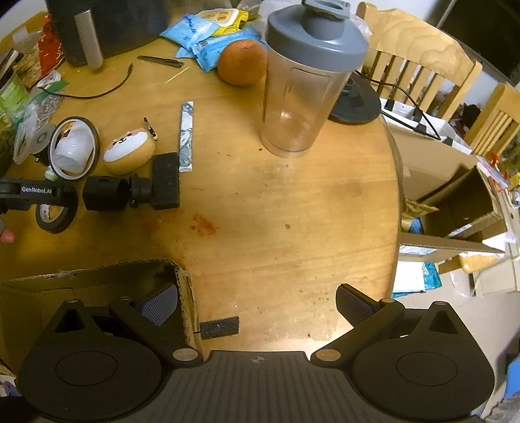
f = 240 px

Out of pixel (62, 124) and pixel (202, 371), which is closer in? pixel (202, 371)
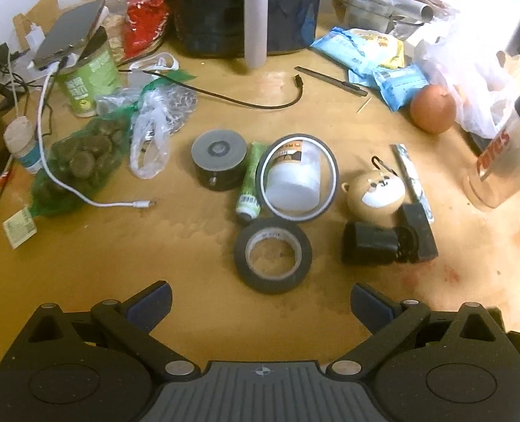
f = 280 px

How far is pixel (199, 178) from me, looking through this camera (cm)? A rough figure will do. 32 centimeters
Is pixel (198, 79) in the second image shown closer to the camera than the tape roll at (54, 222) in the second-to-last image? no
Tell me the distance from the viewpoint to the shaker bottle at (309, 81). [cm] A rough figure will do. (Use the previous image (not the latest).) 18 centimeters
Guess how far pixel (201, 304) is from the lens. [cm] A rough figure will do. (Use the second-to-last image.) 24 centimeters
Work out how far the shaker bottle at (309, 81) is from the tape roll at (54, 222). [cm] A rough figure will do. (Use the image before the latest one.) 33 centimeters
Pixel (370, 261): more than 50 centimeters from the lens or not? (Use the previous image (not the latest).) no
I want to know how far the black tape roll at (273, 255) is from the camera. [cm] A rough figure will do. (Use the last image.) 28 centimeters
